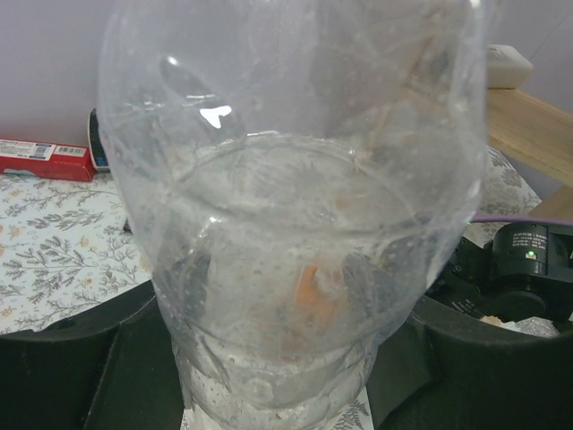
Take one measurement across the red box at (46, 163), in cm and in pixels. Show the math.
Physical size ≈ 5.7 cm
Opposite edges: (45, 178), (48, 143)
Size in the image = √((48 − 45)² + (178 − 143)²) = 35 px
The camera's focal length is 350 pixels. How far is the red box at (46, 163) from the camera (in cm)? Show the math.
Depth = focal length × physical size ÷ size in the image = 350 × 5.7 ÷ 35 = 57.0 cm
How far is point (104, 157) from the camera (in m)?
0.563
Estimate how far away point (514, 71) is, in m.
0.602
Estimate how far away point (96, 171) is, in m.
0.605
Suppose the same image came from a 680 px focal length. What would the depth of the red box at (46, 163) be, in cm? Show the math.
Depth = focal length × physical size ÷ size in the image = 680 × 5.7 ÷ 35 = 110.7 cm
